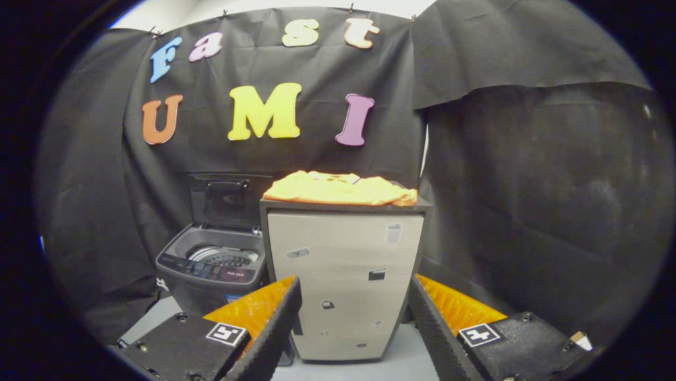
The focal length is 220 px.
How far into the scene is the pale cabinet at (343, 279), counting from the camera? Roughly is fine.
523 millimetres
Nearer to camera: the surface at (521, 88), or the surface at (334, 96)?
the surface at (521, 88)
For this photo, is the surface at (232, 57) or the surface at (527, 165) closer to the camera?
the surface at (527, 165)
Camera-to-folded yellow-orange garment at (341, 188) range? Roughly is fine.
561 millimetres
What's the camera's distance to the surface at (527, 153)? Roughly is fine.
490 millimetres
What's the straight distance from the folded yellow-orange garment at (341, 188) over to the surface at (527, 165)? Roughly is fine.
609 millimetres
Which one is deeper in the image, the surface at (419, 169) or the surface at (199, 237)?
the surface at (419, 169)
